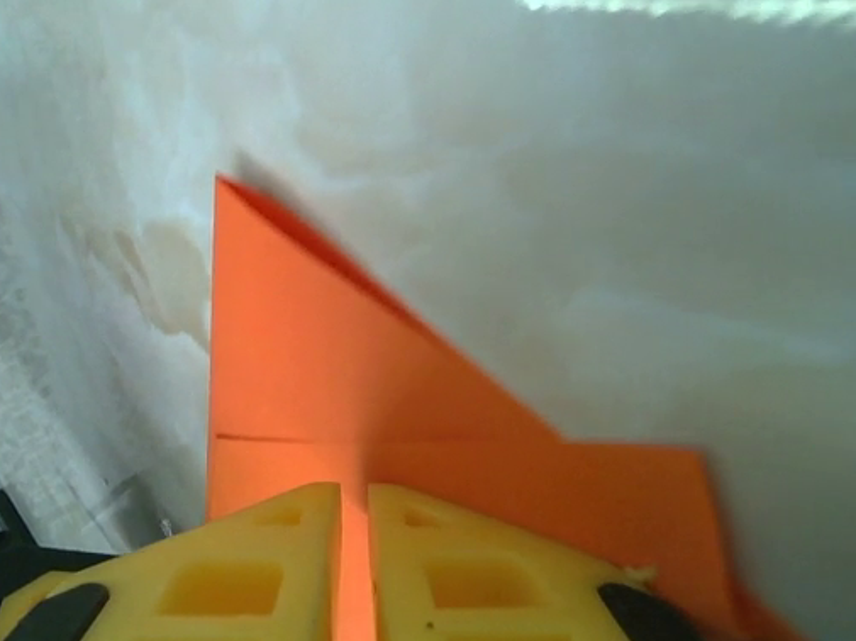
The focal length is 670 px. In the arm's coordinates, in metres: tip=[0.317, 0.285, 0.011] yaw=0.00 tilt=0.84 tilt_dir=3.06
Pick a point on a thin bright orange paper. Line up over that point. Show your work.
Thin bright orange paper: at (333, 385)
Going straight down, the gripper lands at: (392, 491)
Error right in the image ≈ -0.008 m
Error up in the image ≈ 0.015 m
Image right, in the arm's axes = (cos(yaw), sin(yaw)) = (cos(0.00), sin(0.00)) = (1.000, 0.000)
Image up, in the arm's axes = (-sin(yaw), cos(yaw)) = (0.000, 1.000)
Move = error right × image right + error up × image up = -0.008 × (1.000, 0.000) + 0.015 × (0.000, 1.000) = (-0.008, 0.015) m
New position = tip + move = (0.317, 0.285) + (-0.008, 0.015) = (0.309, 0.300) m
Length of the move = √((-0.008)² + 0.015²) = 0.017 m
Lined up already (within 0.02 m)? 0.017 < 0.02, so yes
